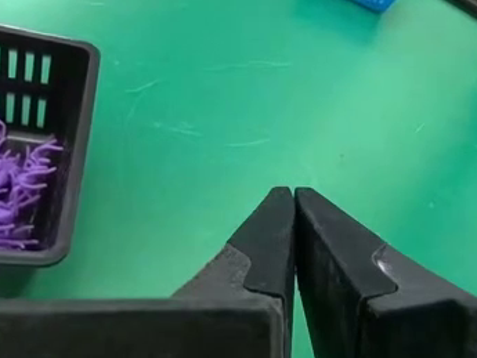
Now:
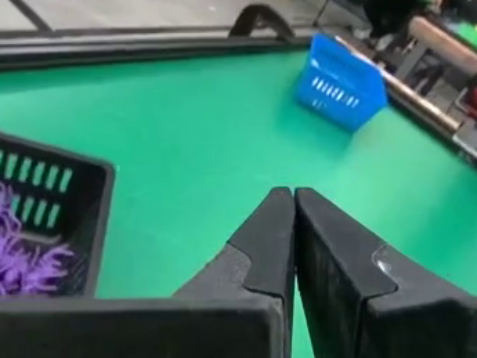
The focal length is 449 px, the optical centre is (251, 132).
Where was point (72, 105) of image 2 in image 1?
[59, 1]
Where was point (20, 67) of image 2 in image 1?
out of view
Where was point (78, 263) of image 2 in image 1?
[64, 155]
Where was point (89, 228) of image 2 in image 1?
[74, 117]
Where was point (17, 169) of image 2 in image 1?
out of view
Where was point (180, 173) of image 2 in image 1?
[187, 64]
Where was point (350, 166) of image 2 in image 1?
[379, 48]
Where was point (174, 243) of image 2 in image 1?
[186, 137]
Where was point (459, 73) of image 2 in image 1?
out of view
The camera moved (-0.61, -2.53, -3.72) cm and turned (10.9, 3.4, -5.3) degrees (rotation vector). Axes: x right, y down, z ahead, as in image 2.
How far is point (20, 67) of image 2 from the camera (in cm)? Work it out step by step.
In image 1: out of view, so can't triangulate
Estimated depth ~ 37.1 cm
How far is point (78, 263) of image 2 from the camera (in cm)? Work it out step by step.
In image 1: (64, 155)
Lens distortion: small
Corrected for the turn = (64, 155) rotated by (-10.9, -3.4, 5.3) degrees = (21, 224)
Shift in x = 21 - 78 = -57 px
Pixels from centre = 21 - 251 = -230 px
Depth = (focal length * move right - pixels from centre * move ahead) / shift = (449 * (-0.61) - (-230) * (-3.72)) / (-57) = (-273.89 - 855.6) / (-57) = -1129.49 / (-57) = 19.8 cm
